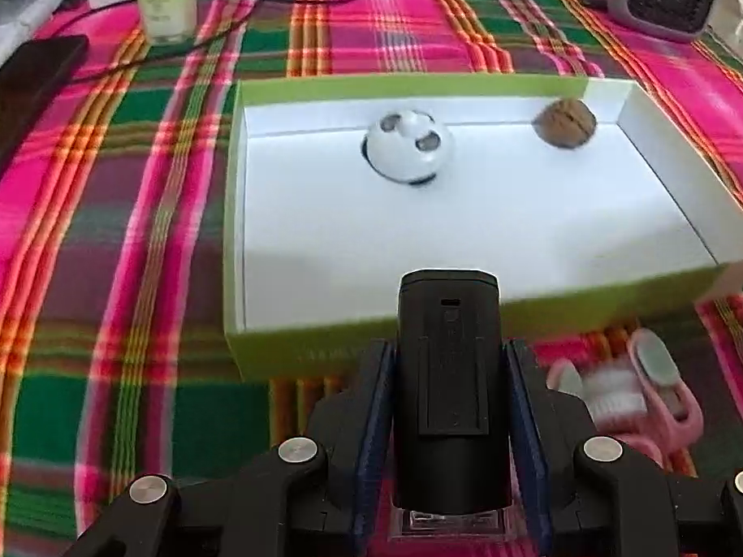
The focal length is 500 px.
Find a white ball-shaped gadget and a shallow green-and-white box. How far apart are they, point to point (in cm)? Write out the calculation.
White ball-shaped gadget: pixel (404, 145), depth: about 24.2 cm
Shallow green-and-white box: pixel (611, 229), depth: about 25.0 cm
Gap across the image: about 11.4 cm
Depth gap = 25.0 - 24.2 = 0.8 cm
Total distance = sqrt(gap across the image^2 + depth gap^2) = sqrt(11.4^2 + 0.8^2) = 11.4 cm
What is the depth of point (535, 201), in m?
0.255
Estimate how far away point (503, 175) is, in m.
0.264
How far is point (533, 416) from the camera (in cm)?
8.7
